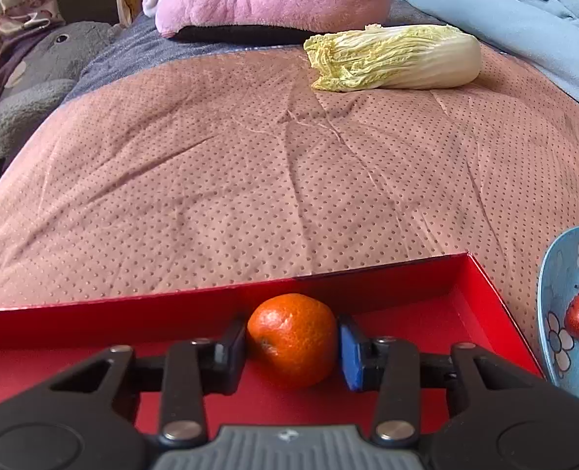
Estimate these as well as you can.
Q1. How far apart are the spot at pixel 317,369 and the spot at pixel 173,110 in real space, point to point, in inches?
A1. 11.3 inches

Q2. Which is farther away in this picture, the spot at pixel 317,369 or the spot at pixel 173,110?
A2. the spot at pixel 173,110

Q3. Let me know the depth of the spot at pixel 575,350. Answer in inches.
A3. 6.5 inches

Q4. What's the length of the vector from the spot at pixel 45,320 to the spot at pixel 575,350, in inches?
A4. 11.8 inches

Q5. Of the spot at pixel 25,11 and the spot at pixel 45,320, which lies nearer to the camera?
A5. the spot at pixel 45,320

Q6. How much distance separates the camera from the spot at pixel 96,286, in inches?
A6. 7.5 inches

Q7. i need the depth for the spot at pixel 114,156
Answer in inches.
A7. 10.8 inches

